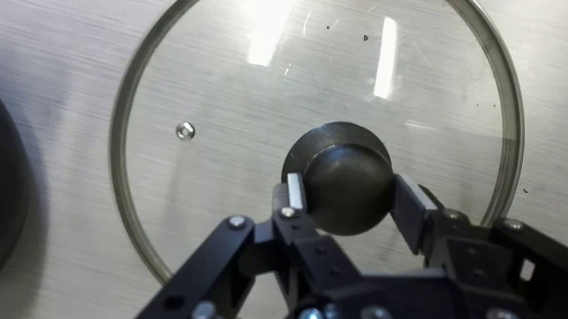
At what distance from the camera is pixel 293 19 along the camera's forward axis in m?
0.263

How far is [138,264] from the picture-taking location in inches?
11.19

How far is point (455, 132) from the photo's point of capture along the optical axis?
10.49 inches

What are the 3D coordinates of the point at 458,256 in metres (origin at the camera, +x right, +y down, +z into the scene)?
(0.050, 0.028, 0.096)

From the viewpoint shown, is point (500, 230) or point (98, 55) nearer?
point (500, 230)

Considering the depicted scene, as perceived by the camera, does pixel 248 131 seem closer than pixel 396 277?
No

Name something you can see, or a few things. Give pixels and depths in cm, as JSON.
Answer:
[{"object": "round black knob", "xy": [349, 190], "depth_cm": 15.5}]

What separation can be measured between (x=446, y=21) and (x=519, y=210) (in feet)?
0.533

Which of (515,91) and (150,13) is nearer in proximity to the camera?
(515,91)

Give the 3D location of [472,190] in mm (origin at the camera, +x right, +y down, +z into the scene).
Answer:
(153, 25, 269)

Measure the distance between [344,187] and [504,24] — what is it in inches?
8.38

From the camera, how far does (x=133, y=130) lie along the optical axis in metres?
0.274

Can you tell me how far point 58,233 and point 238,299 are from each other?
0.247 m

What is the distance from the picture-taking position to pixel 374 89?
0.266m

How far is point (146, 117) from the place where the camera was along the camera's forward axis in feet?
0.896

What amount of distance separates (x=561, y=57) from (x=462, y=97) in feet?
0.266

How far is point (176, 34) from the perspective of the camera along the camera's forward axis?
0.875ft

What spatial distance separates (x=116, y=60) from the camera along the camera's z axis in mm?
270
